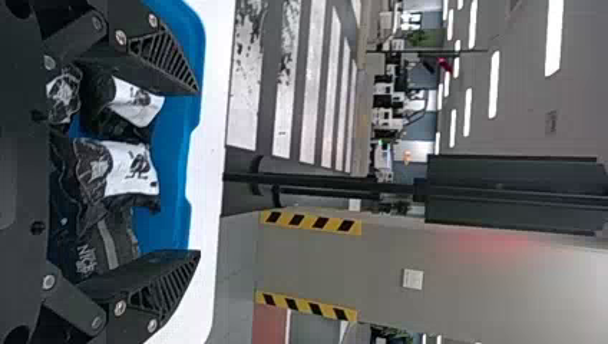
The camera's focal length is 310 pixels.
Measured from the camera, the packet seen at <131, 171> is 0.9 feet away.
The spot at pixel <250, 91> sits 7.3 feet from the camera.
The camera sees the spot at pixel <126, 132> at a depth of 1.0 feet.
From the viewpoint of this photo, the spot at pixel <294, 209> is 8.9 feet away.
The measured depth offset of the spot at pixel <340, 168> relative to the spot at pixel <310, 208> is 9.0 feet.
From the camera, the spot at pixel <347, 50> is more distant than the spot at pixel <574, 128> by 7.8 feet.
